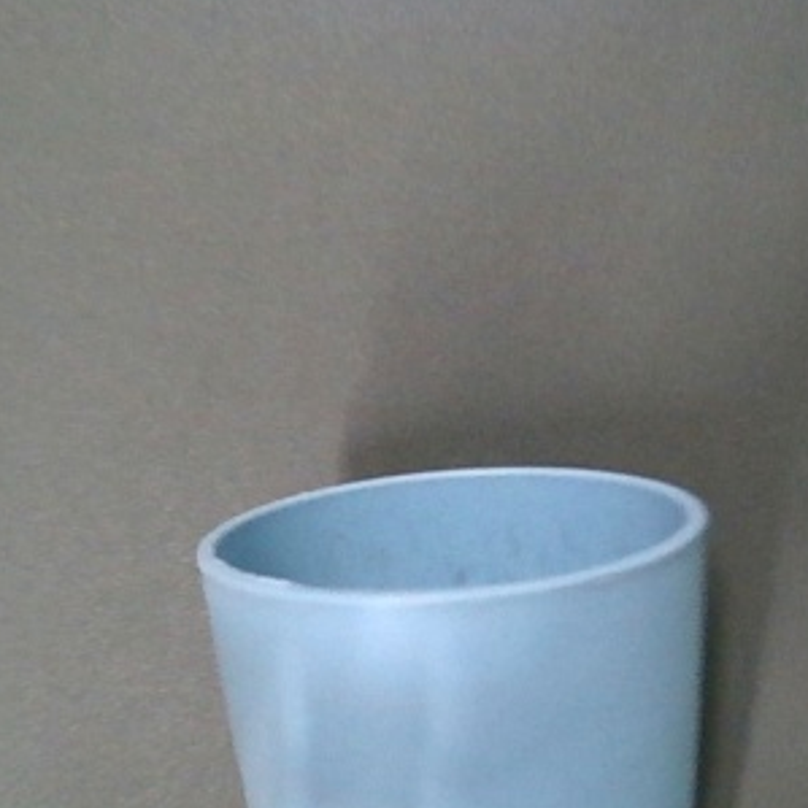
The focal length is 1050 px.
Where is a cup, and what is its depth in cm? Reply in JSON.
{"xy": [458, 655], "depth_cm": 14.3}
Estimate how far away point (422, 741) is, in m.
0.15
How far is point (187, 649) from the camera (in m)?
0.21
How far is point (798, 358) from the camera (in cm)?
19.6
